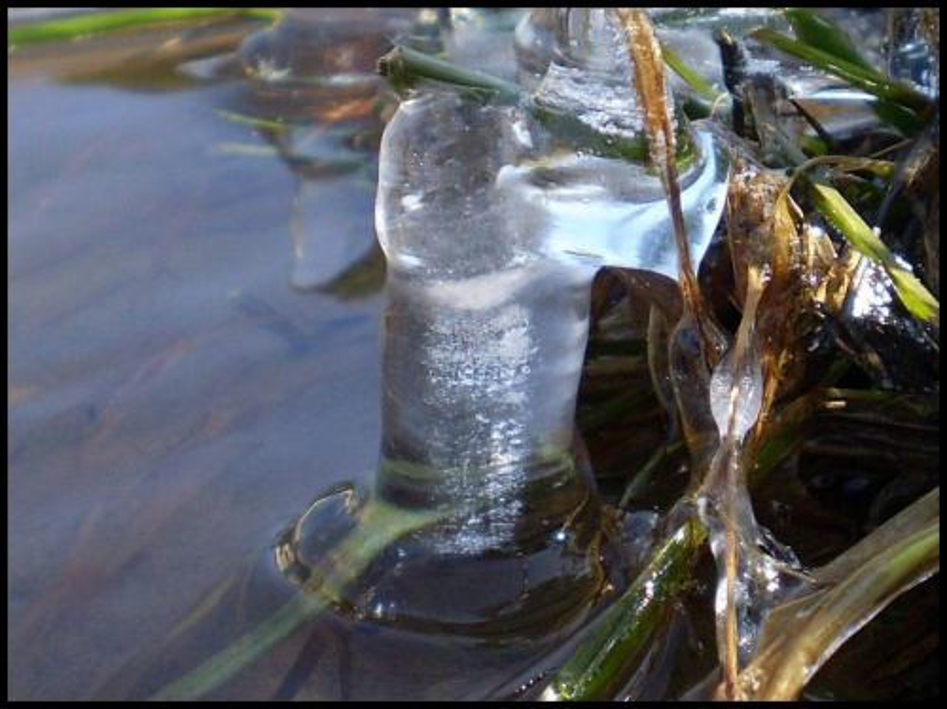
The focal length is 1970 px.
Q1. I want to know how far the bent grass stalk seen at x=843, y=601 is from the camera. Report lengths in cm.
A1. 29.1 cm

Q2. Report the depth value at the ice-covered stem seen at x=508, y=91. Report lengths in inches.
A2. 12.5 in

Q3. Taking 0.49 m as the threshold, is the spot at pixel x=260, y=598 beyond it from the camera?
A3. No

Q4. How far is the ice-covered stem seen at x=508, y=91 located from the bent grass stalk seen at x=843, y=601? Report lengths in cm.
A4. 9.6 cm

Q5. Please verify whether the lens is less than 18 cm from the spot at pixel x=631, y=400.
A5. No

